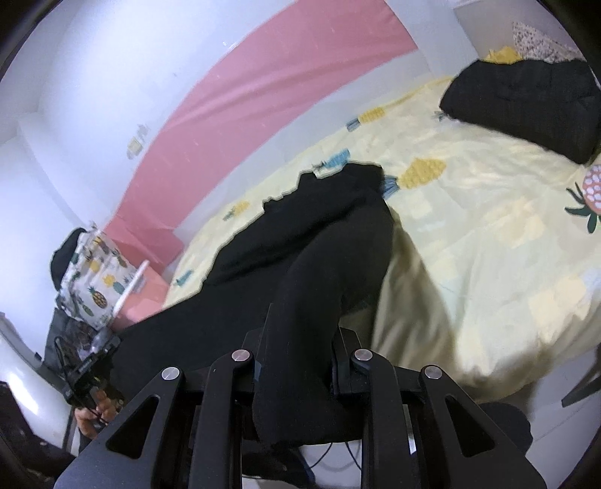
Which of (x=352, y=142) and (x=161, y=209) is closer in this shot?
(x=352, y=142)

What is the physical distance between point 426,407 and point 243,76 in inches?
41.44

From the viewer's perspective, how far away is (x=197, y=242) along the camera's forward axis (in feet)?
3.80

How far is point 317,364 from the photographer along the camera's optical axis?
7.9 centimetres

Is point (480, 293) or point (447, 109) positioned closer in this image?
point (480, 293)

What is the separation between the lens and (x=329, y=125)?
84.8 centimetres

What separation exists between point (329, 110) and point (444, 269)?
819 millimetres

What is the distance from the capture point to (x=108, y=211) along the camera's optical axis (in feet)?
4.09

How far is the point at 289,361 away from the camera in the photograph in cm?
7.5

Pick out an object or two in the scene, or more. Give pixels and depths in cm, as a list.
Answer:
- bed [487,244]: 21.0 cm

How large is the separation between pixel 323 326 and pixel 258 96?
0.98 metres

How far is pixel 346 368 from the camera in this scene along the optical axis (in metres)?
0.08

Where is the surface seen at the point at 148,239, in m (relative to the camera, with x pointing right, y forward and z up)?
(-1.072, 1.379, 0.086)

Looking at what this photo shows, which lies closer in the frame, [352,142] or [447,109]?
[447,109]

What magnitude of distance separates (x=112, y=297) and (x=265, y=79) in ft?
3.93

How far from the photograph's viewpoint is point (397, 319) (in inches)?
9.46

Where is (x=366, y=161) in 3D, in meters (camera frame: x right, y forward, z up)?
(0.181, 0.587, 0.246)

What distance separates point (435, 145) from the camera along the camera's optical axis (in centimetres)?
42.6
